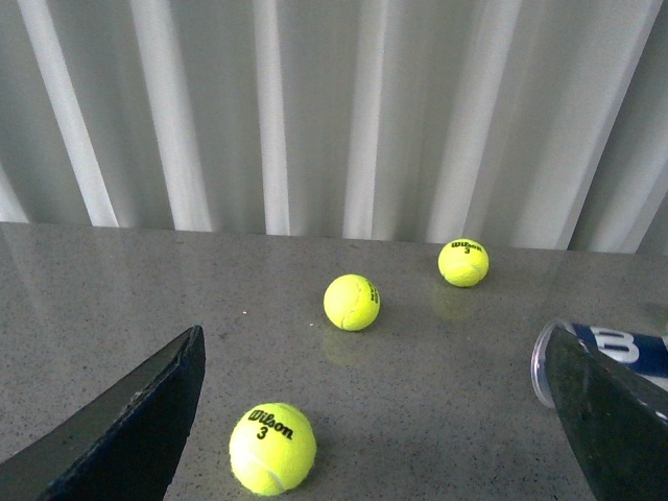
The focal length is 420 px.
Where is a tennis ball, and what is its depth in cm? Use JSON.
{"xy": [272, 440], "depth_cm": 30.8}
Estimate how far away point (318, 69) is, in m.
0.577
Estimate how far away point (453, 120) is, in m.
0.610
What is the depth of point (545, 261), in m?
0.682
